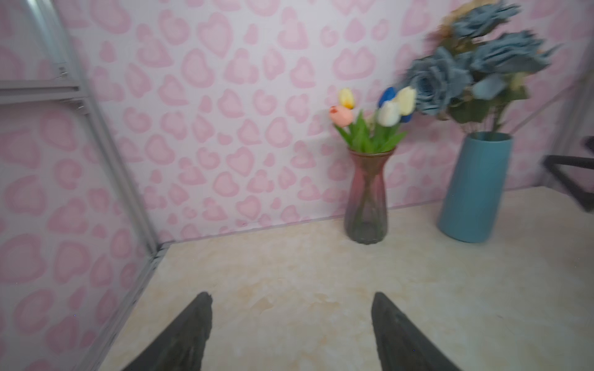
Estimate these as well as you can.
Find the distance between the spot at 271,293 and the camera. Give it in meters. about 0.413 m
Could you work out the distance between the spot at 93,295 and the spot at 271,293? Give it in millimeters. about 371 mm
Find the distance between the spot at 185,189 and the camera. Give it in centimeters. about 56.3 cm
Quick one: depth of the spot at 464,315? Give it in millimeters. about 337 mm
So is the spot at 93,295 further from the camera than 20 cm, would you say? yes
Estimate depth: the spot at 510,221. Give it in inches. about 20.1 in
